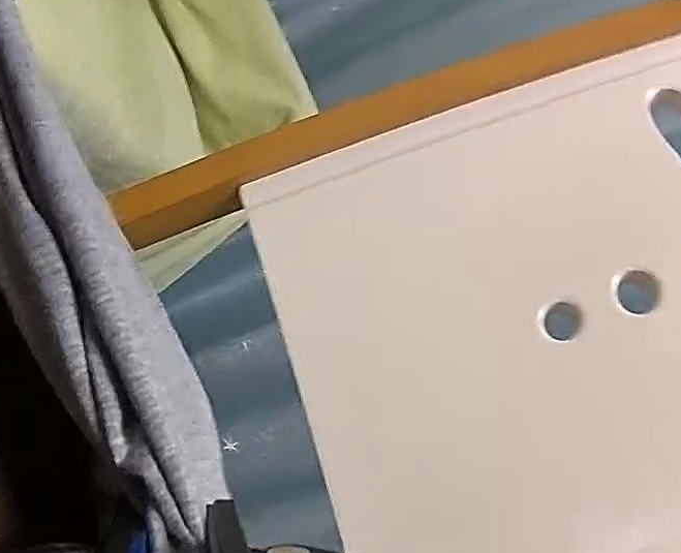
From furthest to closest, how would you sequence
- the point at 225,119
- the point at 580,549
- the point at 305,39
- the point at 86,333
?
the point at 305,39 > the point at 225,119 > the point at 580,549 > the point at 86,333

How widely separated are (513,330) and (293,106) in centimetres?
72.9

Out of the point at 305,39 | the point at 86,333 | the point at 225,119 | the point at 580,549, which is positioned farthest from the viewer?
the point at 305,39

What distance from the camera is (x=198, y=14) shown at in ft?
3.807

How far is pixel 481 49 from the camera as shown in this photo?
131.1 cm

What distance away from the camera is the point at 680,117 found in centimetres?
53.5

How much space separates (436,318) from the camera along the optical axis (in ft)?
1.693

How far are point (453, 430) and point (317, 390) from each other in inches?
3.67

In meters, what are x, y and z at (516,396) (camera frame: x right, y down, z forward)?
(0.117, 0.076, 0.501)

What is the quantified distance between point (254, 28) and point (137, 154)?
1.237 feet

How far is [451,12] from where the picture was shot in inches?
52.40

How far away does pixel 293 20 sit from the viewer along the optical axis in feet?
4.500

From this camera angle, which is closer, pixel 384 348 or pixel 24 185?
pixel 24 185

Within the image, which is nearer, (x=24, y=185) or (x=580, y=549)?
(x=24, y=185)

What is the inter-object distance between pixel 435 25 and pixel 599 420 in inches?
39.13

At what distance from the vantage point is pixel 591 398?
0.496 metres

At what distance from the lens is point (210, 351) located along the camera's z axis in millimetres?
1199

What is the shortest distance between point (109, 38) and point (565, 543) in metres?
0.791

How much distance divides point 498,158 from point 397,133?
0.071 m

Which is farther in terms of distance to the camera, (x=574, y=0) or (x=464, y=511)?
(x=574, y=0)

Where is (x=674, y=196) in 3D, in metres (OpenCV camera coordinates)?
(0.235, -0.058, 0.508)

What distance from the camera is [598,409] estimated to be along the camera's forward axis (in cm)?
49.3

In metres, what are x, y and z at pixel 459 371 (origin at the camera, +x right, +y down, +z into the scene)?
(0.079, 0.061, 0.508)
